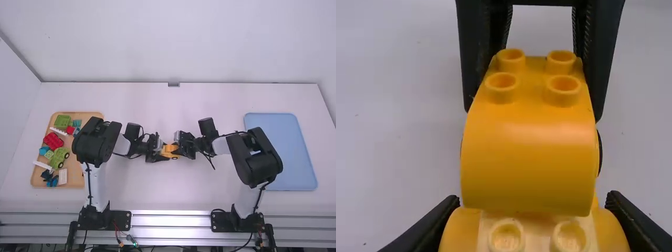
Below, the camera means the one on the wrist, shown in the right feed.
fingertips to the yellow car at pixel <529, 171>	4.4 centimetres.
